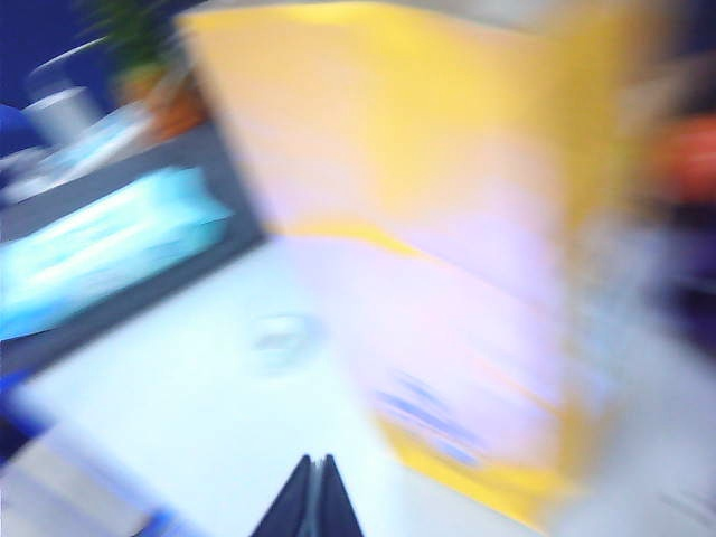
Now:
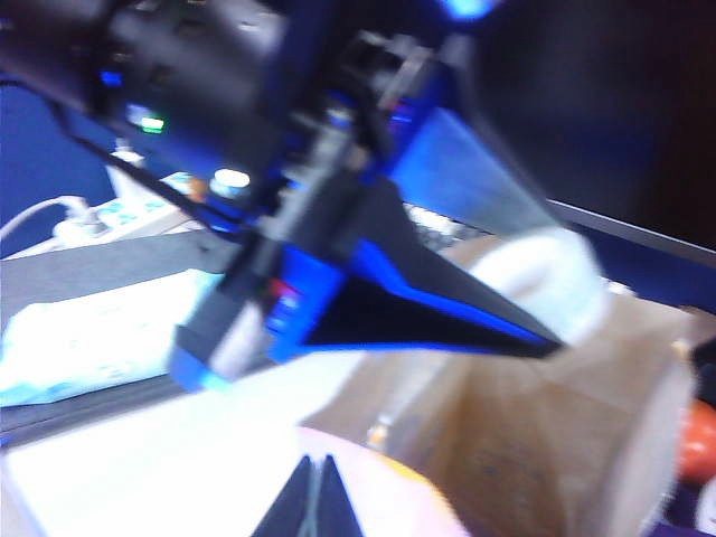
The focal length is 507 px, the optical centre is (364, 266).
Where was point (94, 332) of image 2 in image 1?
[79, 246]
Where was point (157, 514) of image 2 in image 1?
[193, 393]
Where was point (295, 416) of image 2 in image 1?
[312, 272]
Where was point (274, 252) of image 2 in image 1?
moved
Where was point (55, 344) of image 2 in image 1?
[43, 267]
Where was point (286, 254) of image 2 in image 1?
moved
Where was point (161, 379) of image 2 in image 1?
[164, 276]
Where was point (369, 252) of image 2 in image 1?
moved
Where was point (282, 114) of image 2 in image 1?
out of view
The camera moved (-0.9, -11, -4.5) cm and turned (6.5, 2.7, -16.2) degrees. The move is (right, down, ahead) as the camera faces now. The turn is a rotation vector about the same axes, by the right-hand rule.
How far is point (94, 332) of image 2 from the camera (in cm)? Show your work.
Match in image 1: (79, 246)
Lens distortion: small
Without the rotation = (79, 246) rotated by (-6.5, -2.7, 16.2) degrees = (58, 219)
Shift in y = 219 − 332 = -113 px
Pixels from centre = 219 − 266 = -47 px
Depth = (focal length × move down − pixels from centre × move ahead) / shift = (507 × (-11) − (-47) × (-4.5)) / (-113) = (-5577 − 211.5) / (-113) = -5788.5 / (-113) = 51.2 cm
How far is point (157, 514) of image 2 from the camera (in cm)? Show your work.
Match in image 1: (193, 393)
Lens distortion: small
Without the rotation = (193, 393) rotated by (-6.5, -2.7, 16.2) degrees = (122, 399)
Shift in y = 399 − 514 = -115 px
Pixels from centre = 399 − 266 = 133 px
Depth = (focal length × move down − pixels from centre × move ahead) / shift = (507 × (-11) − 133 × (-4.5)) / (-115) = (-5577 − (-598.5)) / (-115) = -4978.5 / (-115) = 43.3 cm
